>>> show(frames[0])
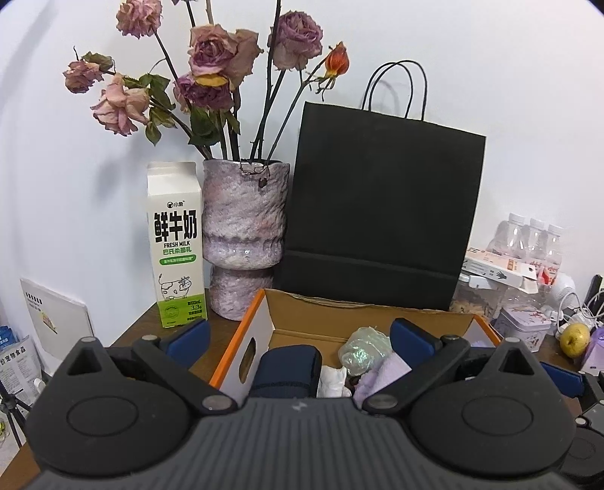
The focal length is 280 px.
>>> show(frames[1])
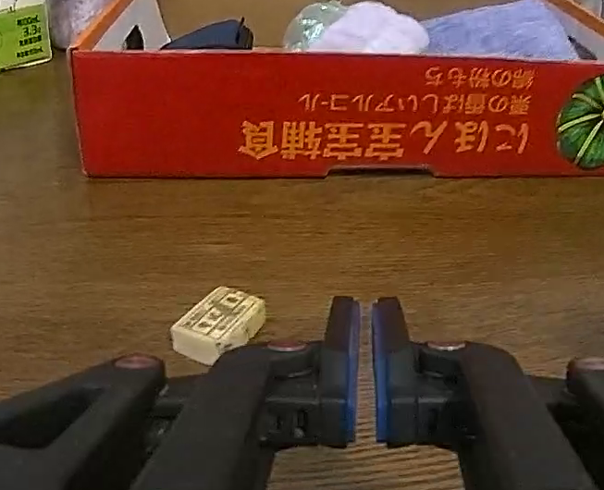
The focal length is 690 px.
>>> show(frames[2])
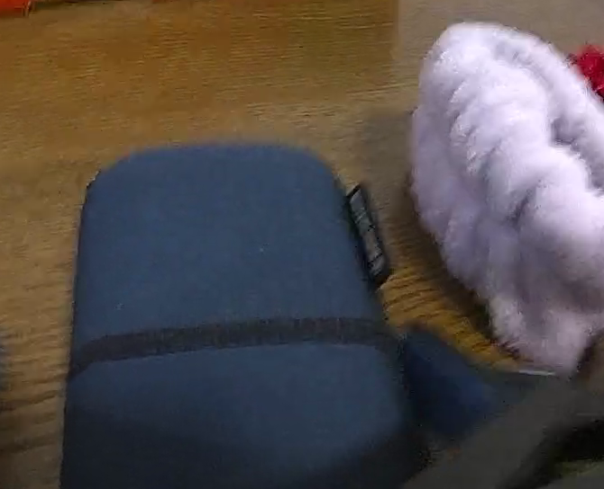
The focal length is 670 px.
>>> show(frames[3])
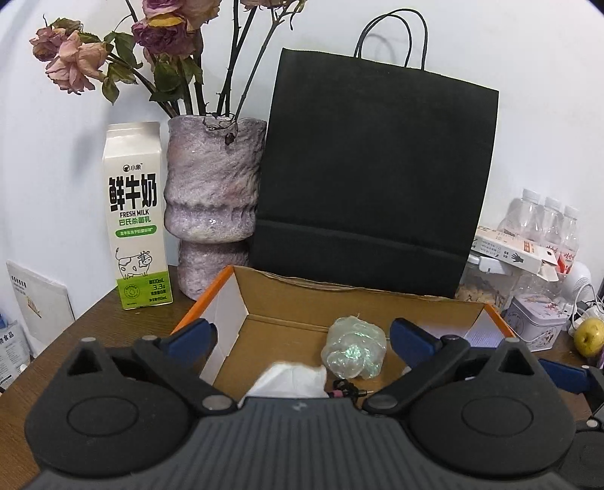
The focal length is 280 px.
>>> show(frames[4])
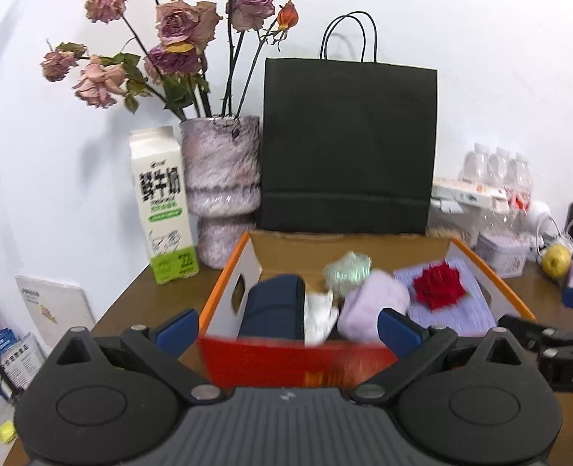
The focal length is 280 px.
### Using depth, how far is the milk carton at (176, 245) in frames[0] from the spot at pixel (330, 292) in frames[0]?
about 8.7 inches

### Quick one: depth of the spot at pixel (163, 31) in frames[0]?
about 14.9 inches

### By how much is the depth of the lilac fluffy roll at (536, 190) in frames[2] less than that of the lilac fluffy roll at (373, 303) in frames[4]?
4.1 inches

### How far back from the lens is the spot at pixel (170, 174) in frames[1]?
about 14.2 inches

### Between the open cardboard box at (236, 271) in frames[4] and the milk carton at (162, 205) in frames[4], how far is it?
about 6.0 inches

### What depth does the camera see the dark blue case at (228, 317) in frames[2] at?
about 5.3 inches

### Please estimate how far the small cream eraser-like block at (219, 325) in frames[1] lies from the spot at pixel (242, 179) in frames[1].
about 5.4 inches

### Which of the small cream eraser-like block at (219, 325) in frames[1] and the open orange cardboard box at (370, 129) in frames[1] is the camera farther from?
the open orange cardboard box

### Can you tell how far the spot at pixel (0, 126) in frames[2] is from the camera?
about 8.6 inches

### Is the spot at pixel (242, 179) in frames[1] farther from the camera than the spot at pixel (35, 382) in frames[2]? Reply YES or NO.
YES

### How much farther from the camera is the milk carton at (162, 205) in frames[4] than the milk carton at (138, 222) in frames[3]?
3.4 inches

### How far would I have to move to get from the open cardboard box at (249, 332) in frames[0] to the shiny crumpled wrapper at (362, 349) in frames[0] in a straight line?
about 5.2 inches

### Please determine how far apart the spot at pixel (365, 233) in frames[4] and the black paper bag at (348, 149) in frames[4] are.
about 5.0 inches

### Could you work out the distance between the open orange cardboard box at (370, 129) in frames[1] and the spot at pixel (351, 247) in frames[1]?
about 2.8 inches

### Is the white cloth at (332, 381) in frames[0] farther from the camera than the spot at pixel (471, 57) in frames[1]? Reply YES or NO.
NO

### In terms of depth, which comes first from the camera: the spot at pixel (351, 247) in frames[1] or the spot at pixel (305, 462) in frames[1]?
the spot at pixel (305, 462) in frames[1]

